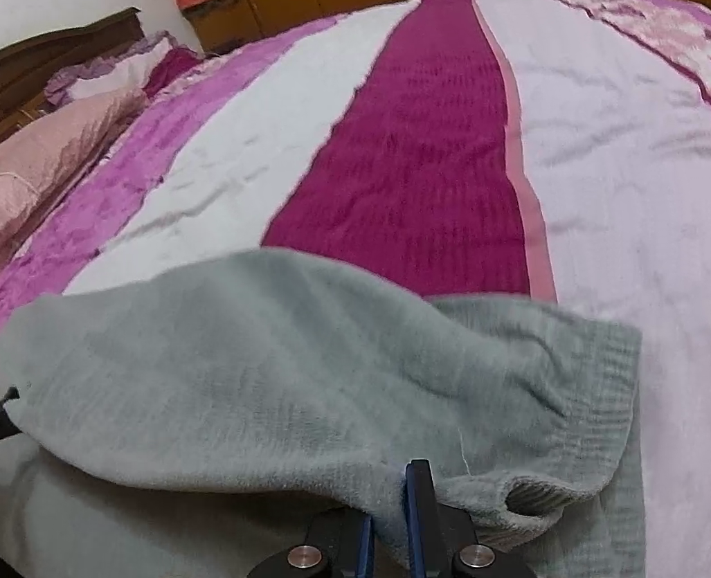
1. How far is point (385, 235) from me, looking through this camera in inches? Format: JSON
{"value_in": 10.0}
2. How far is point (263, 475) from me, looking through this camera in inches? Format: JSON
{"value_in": 4.8}
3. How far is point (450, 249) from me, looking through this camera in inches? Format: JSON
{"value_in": 9.1}
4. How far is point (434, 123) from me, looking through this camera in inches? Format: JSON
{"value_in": 13.8}
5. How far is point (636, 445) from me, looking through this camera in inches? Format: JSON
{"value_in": 4.7}
